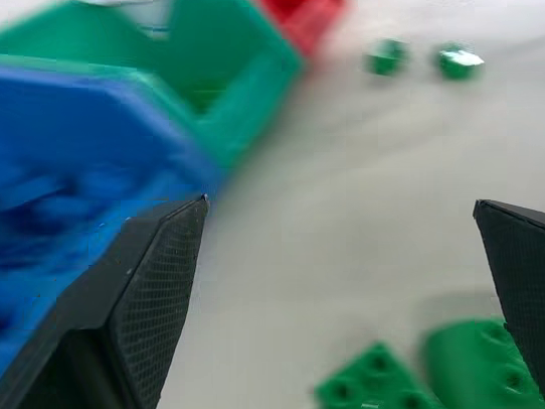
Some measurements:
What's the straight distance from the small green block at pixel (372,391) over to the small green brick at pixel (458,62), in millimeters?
Approximately 239 millimeters
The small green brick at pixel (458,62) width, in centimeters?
Approximately 3 centimeters
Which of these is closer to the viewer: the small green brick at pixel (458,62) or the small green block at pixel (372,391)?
The small green block
